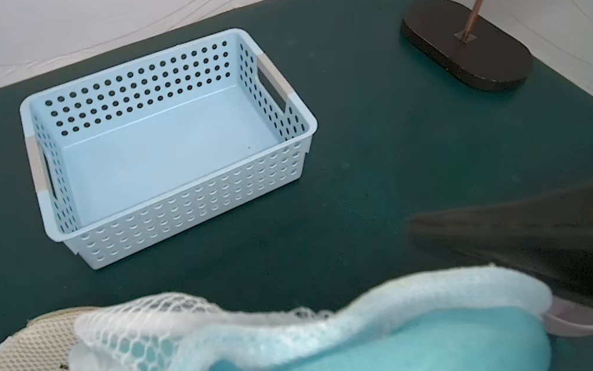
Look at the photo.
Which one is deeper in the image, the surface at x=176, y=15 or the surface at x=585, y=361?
the surface at x=176, y=15
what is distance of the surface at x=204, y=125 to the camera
approx. 53.8 cm
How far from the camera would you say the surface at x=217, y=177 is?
approx. 40.3 cm
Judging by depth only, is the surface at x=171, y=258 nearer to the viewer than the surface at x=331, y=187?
yes
